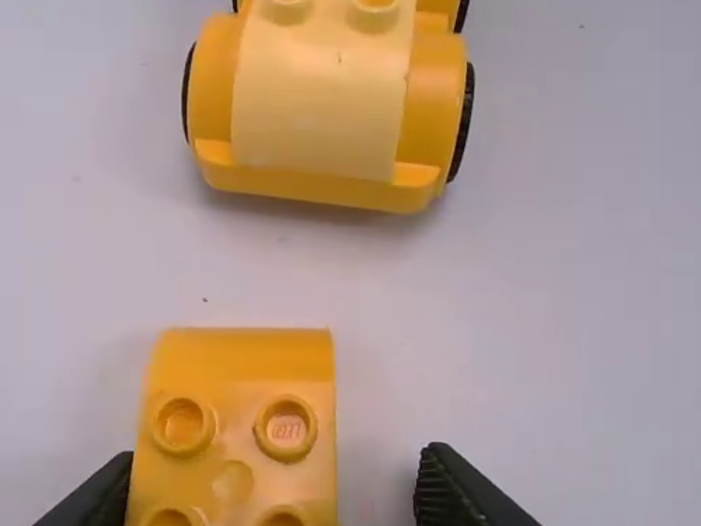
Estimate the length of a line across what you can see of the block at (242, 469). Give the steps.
Physical size ≈ 3.1 cm
Edge pixels: (131, 469), (335, 469)
Apparent size = 335 − 131 = 204 px
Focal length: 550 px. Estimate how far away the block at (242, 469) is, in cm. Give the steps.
Distance = focal length × physical size / apparent size = 550 × 3.1 / 204 = 8.4 cm
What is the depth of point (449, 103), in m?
0.106
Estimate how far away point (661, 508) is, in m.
0.099
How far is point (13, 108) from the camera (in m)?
0.151
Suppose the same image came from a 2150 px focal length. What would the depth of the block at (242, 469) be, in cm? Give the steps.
Distance = focal length × physical size / apparent size = 2150 × 3.1 / 204 = 32.7 cm
